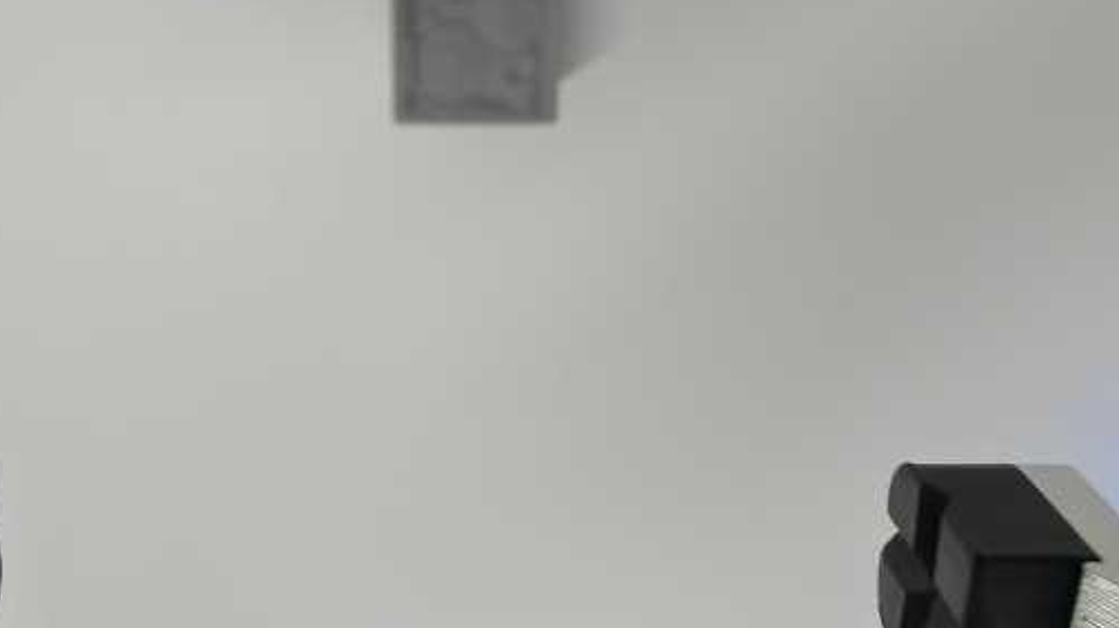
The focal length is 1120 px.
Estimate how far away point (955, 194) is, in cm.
42.5
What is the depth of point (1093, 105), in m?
0.41
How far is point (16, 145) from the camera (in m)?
0.42
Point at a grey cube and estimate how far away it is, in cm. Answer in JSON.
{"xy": [478, 14], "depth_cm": 35.5}
